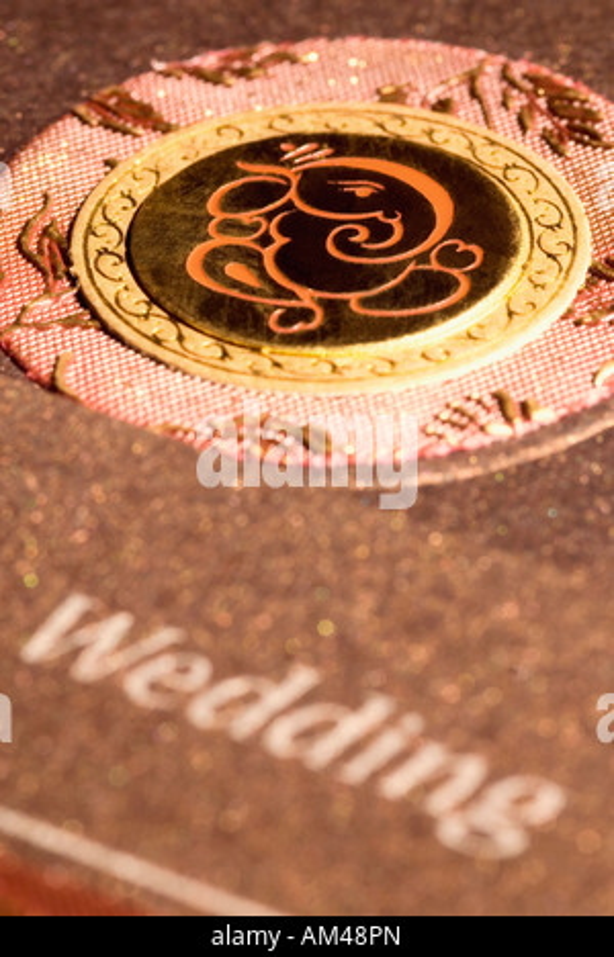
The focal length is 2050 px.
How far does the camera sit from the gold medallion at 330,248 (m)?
about 0.160 metres

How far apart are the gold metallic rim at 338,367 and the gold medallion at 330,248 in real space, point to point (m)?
about 0.013 metres

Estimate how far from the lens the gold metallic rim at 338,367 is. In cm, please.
about 15.1 centimetres

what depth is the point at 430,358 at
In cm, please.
about 15.2 centimetres

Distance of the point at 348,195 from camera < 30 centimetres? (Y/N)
Y

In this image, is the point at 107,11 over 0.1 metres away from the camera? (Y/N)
Y

